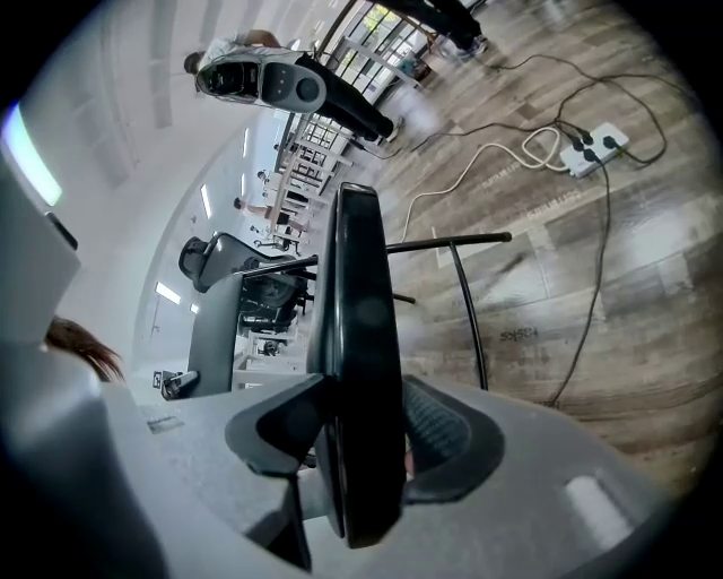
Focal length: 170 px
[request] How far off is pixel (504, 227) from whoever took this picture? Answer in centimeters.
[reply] 41.5 centimeters
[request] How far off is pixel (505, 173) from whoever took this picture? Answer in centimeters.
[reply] 40.0 centimeters
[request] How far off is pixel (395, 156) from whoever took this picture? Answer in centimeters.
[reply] 100.5 centimeters
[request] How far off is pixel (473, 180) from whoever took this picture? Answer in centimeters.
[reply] 51.1 centimeters
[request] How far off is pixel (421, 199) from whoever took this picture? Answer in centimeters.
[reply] 75.7 centimeters
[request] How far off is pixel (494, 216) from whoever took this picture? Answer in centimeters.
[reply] 44.6 centimeters
